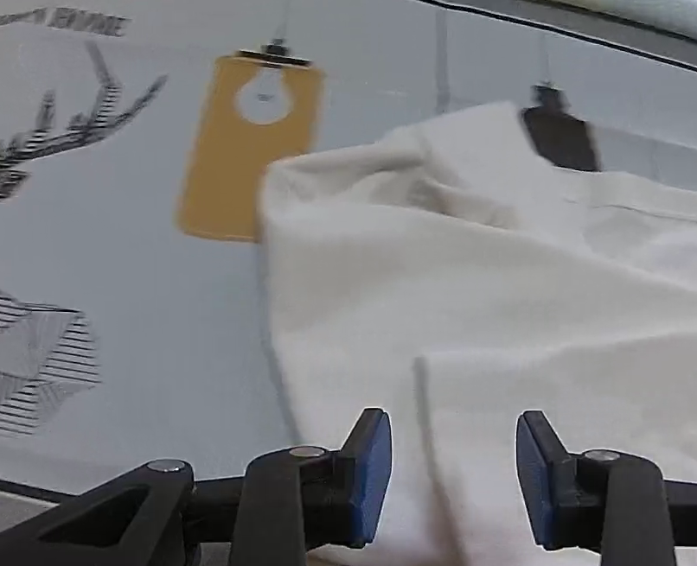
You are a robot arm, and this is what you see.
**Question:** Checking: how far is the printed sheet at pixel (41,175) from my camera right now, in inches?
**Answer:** The depth is 11.4 inches.

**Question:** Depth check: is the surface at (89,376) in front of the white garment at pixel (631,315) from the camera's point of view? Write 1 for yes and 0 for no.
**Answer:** 1

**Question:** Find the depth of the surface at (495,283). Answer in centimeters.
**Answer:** 29.9 centimeters from the camera.

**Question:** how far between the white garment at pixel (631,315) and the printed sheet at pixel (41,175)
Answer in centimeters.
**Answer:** approx 30.2 centimeters

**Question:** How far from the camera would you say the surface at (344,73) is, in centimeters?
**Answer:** It's roughly 34.3 centimeters from the lens.

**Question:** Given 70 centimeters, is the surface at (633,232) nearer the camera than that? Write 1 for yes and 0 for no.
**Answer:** 1

